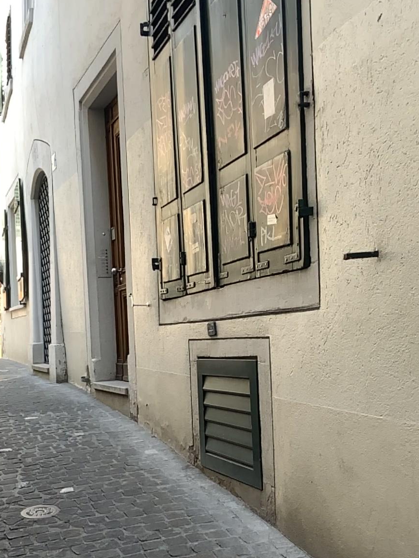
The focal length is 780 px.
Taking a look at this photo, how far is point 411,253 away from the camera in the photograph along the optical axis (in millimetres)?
2460

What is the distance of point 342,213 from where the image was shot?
9.40 ft

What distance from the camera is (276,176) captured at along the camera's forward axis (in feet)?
11.1

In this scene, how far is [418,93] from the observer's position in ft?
7.87

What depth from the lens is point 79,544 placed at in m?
3.35

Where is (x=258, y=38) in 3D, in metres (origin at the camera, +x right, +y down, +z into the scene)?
(0.22, -1.06, 3.54)

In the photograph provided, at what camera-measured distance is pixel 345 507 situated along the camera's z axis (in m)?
2.88

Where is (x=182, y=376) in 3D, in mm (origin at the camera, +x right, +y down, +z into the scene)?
(-166, 595, 4686)

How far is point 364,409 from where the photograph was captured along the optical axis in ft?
9.00

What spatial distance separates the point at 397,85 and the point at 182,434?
111 inches

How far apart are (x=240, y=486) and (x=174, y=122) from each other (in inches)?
81.9

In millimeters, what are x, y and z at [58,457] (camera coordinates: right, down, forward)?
(-945, 1112, 4775)

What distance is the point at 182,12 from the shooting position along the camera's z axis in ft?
14.2

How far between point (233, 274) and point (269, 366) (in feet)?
1.87

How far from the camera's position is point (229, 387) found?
3990 millimetres

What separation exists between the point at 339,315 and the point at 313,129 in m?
0.73
